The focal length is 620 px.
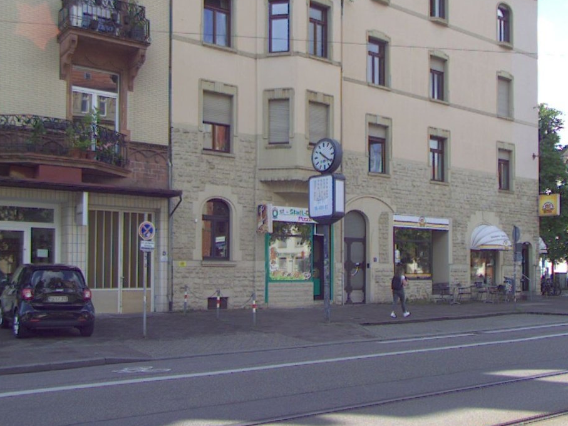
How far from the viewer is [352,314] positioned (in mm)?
18635

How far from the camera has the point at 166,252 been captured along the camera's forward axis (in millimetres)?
19306

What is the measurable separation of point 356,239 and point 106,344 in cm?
1470

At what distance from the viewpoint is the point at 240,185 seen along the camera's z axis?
21.3 metres

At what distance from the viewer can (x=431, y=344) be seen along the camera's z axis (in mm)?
12745

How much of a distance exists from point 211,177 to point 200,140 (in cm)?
125

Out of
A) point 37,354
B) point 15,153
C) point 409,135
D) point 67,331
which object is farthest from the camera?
point 409,135

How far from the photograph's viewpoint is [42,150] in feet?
53.6

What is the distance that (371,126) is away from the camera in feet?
84.6

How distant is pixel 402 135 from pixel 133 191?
12.7 m

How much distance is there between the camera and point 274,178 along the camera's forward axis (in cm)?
2176

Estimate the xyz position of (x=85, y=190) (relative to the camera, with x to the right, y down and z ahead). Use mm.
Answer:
(-5830, -638, 17849)

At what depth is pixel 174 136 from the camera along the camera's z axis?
19.8 meters

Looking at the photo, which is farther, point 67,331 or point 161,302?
point 161,302

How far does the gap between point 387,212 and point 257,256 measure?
22.9ft

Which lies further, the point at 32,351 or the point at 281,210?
the point at 281,210

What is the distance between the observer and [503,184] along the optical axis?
3155 centimetres

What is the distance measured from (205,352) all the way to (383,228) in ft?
49.4

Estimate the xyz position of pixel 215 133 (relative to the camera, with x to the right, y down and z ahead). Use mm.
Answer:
(-2412, -2639, 21445)

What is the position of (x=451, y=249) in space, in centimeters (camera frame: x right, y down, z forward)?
(748, 160, 2818)

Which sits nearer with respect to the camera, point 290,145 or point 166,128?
point 166,128

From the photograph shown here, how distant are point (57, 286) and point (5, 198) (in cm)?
546

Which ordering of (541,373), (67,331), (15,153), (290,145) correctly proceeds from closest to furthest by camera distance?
(541,373) < (67,331) < (15,153) < (290,145)
